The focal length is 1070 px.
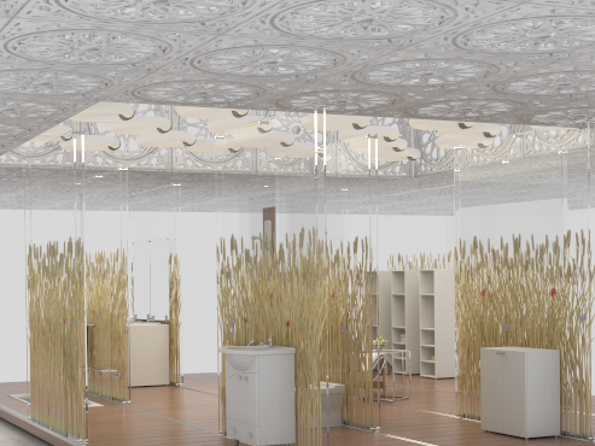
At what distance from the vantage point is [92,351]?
12548mm

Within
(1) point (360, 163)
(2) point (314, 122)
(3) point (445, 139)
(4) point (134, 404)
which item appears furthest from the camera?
(3) point (445, 139)

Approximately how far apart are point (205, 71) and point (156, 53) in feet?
2.12

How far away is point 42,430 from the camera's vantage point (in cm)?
975

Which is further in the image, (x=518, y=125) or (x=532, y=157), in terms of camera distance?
(x=518, y=125)

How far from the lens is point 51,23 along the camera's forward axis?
19.7 feet

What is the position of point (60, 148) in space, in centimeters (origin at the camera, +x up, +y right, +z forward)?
(64, -203, 910)

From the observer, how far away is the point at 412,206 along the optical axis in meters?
15.6

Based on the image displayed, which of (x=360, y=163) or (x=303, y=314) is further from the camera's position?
(x=360, y=163)

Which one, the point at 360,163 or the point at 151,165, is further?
the point at 151,165

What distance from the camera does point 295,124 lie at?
26.1 feet

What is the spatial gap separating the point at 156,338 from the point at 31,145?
2903 mm

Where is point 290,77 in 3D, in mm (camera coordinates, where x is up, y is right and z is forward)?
(1038, -58, 7794)

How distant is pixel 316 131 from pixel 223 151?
5.27 feet

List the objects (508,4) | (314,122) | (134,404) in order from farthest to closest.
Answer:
1. (134,404)
2. (314,122)
3. (508,4)

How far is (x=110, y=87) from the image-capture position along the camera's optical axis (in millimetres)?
7964

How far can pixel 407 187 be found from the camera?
17109mm

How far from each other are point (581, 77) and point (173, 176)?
7.50 m

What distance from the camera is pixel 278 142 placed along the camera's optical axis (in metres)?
8.21

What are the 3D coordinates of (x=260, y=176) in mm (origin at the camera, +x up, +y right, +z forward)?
(363, -298, 8487)

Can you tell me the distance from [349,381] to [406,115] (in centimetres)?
243

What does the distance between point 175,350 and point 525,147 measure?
5.79m

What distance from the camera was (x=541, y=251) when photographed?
9341 mm
